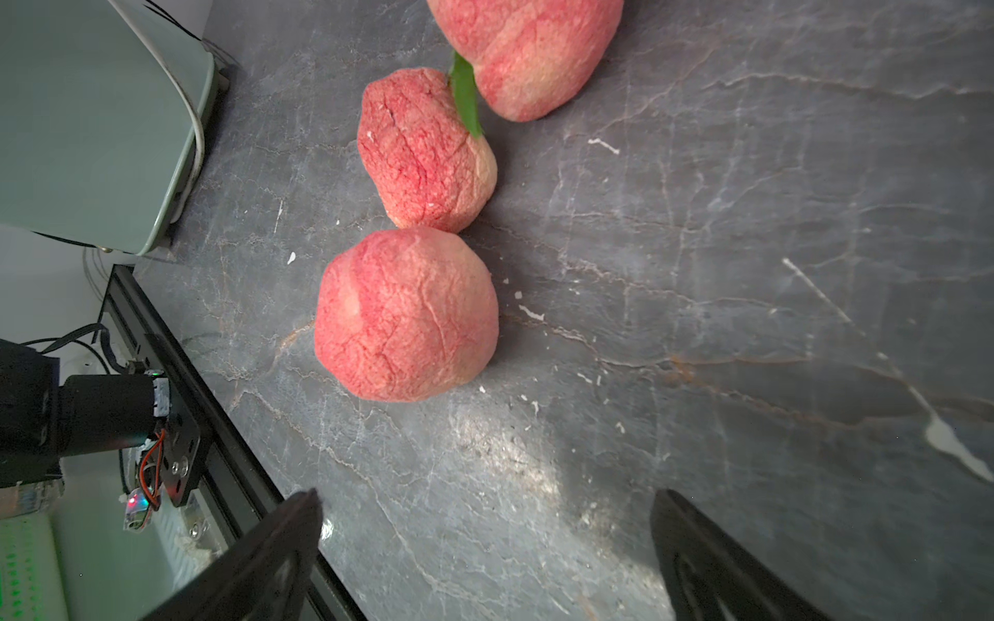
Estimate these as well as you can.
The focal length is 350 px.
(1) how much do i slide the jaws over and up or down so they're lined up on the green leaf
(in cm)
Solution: Left by 1.1 cm / up by 10.3 cm
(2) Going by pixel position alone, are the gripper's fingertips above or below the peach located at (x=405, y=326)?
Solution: Below
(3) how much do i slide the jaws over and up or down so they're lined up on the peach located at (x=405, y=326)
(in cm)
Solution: Left by 2.8 cm / up by 3.0 cm
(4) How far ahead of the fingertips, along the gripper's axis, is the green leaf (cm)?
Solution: 9.8 cm
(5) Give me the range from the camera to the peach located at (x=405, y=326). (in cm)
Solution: 11.8 cm
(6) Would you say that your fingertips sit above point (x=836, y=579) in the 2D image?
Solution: Yes
